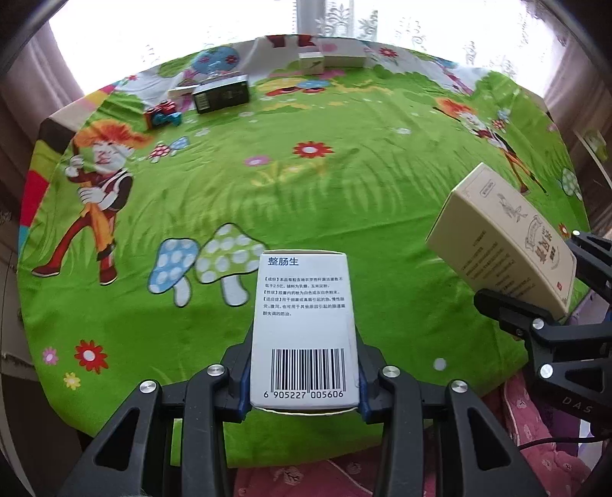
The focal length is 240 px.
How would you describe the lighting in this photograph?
Bright light enters through the curtained window at the back, leaving the edges of the scene darker.
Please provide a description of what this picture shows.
A black gripper holds a white box with Chinese text and a barcode above a green cartoon-patterned cloth, while another black gripper at the right holds a beige box and several small items lie near the far edge.
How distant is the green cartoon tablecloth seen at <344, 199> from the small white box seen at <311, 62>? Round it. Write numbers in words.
thirty-three centimetres
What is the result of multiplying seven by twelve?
Seven multiplied by twelve equals eighty-four.
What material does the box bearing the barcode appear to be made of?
Thin cardboard
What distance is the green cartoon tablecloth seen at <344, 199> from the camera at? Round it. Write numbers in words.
nineteen centimetres
